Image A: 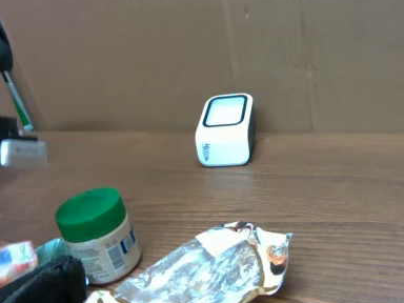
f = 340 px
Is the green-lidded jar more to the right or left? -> left
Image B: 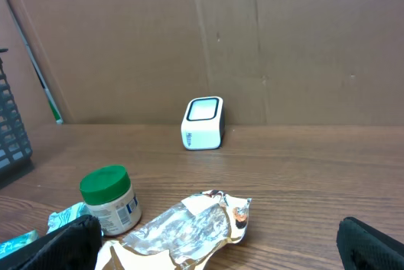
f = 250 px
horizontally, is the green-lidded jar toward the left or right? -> left
